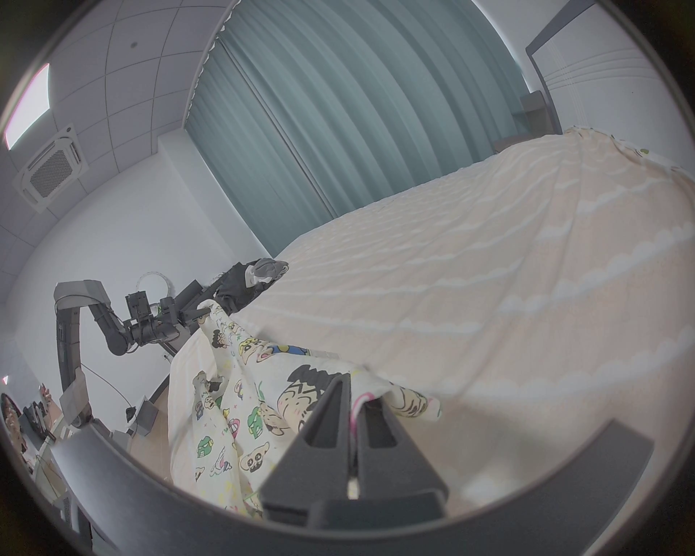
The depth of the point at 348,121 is 1.104 m.
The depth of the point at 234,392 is 0.276 m.
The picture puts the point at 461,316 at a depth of 0.197 m.
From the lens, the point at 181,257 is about 2.026 m away.
